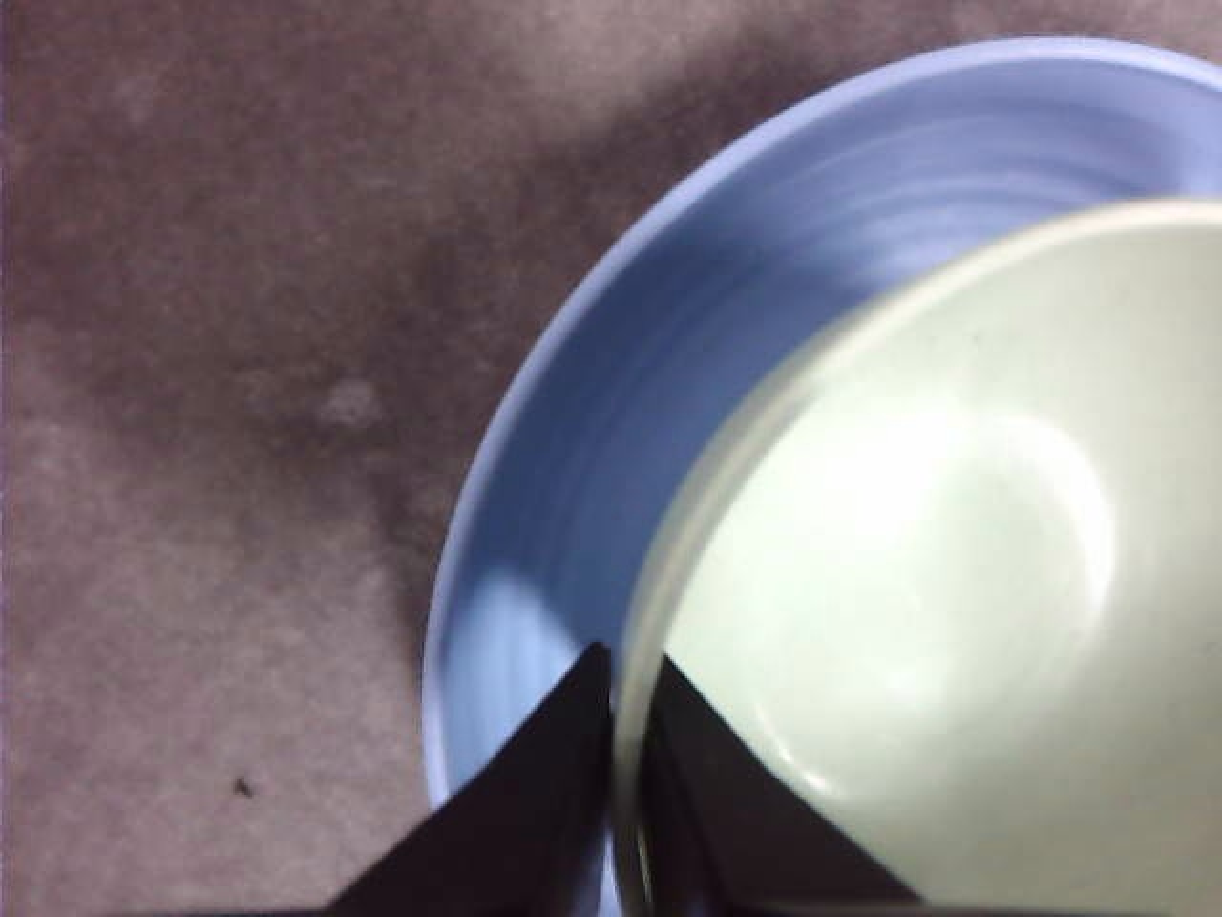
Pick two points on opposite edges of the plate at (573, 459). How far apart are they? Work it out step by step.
Actual size ≈ 16.1 cm
Edge pixels: (434, 591), (1135, 45)
Size in pixels = √((1135 - 434)² + (591 - 45)²) = 889 px
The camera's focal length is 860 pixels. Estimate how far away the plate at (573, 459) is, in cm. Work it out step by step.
Depth = focal length × actual size / size in pixels = 860 × 16.1 / 889 = 15.6 cm
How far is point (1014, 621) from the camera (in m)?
0.17
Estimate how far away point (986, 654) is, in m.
0.17
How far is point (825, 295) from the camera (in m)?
0.16
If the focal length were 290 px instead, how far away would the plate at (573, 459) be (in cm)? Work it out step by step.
Depth = focal length × actual size / size in pixels = 290 × 16.1 / 889 = 5.3 cm
